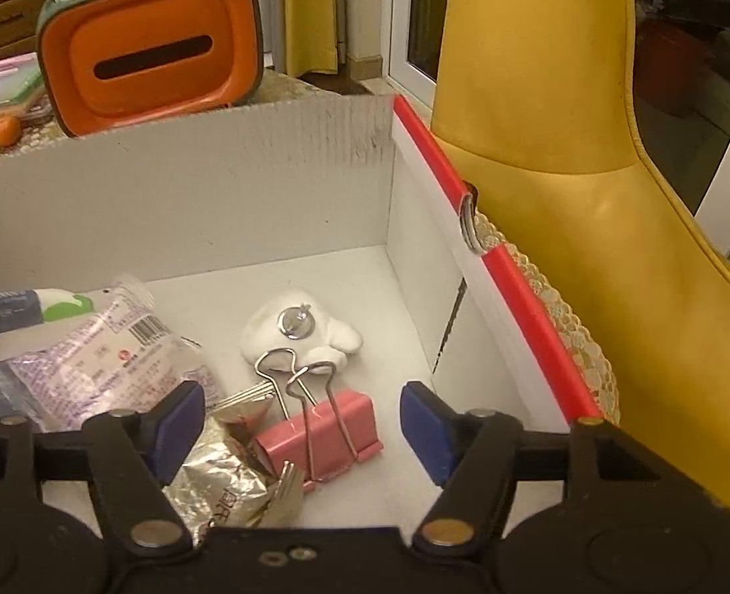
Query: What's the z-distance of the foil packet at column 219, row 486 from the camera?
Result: Approx. 16.5 centimeters
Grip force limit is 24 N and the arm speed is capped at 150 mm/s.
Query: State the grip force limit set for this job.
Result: The grip force limit is 24 N.
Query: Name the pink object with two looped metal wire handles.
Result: A binder clip.
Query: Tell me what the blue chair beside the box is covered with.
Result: The chair is yellow; its cover looks like leather.
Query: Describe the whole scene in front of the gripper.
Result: A black gripper with blue-padded fingers is over an open white box with a red edge, which holds a binder clip, crinkled packets and a white lumpy object. Behind the box is an orange container with a dark slot, and a yellow chair stands to the right.
